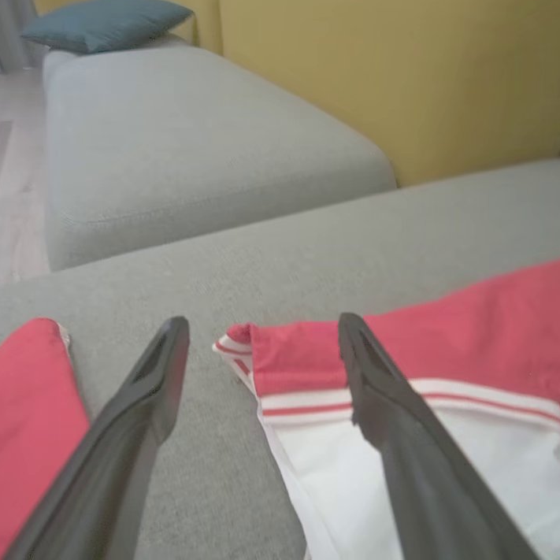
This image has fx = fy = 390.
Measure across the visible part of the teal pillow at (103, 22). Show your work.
Real size ≈ 64.0 cm
Endpoints: (22, 32), (193, 13)
Apparent size = sqrt((193 - 22)^2 + (32 - 13)^2) = 172 px
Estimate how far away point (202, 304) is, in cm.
30.6
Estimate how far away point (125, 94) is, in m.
0.82
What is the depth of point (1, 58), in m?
2.76
